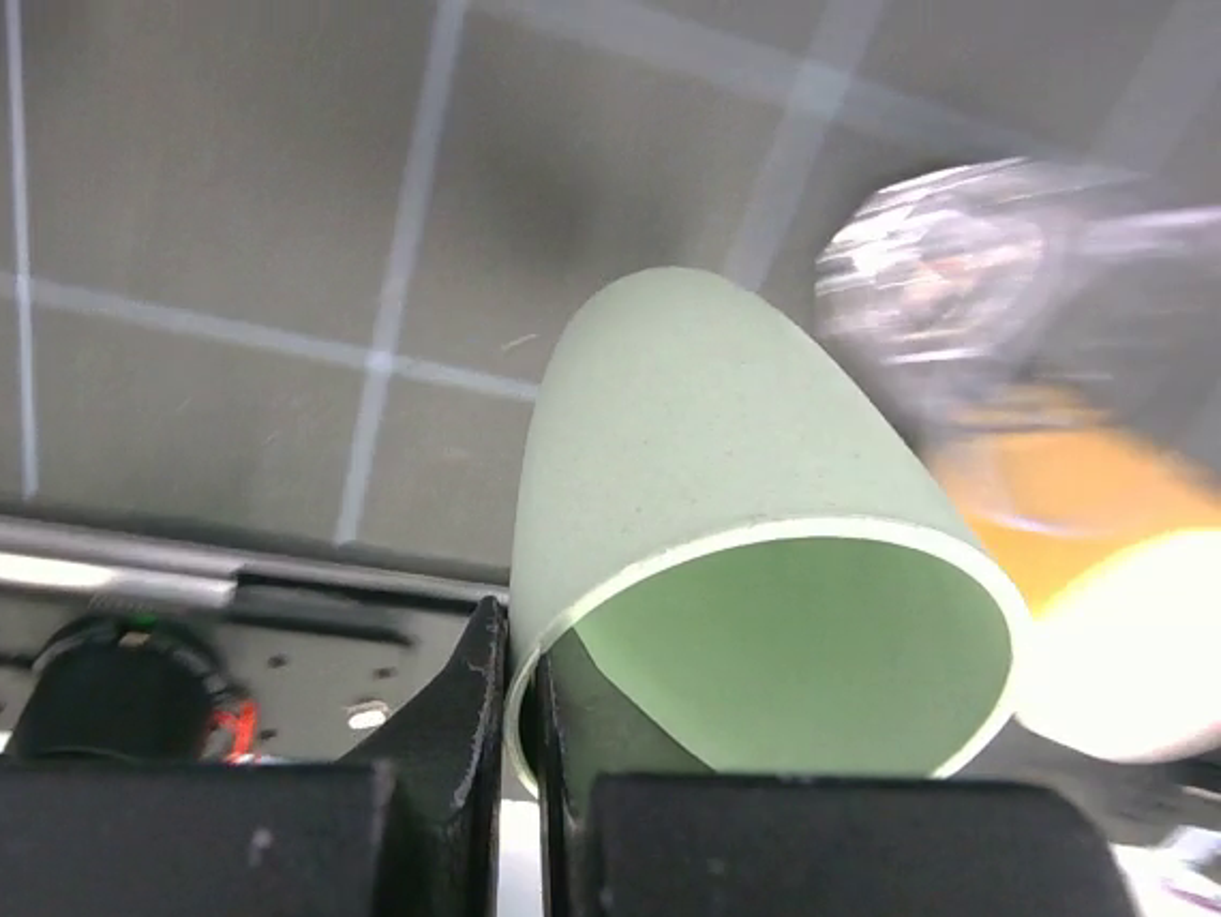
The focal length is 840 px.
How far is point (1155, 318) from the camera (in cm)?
28.5
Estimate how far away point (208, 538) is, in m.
0.295
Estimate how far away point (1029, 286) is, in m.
0.271
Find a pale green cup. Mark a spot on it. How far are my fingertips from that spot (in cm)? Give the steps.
Where the fingertips would meet: at (518, 622), depth ≈ 14.9 cm
Pale green cup: at (765, 579), depth ≈ 17.9 cm
Forward = object depth - fingertip depth = 17.9 - 14.9 = 3.0 cm
Right of the fingertips ≈ 5.2 cm
Down from the fingertips ≈ -0.5 cm
Total distance = √(forward² + right² + down²) = √(3.0² + 5.2² + (-0.5)²) = 6.0 cm
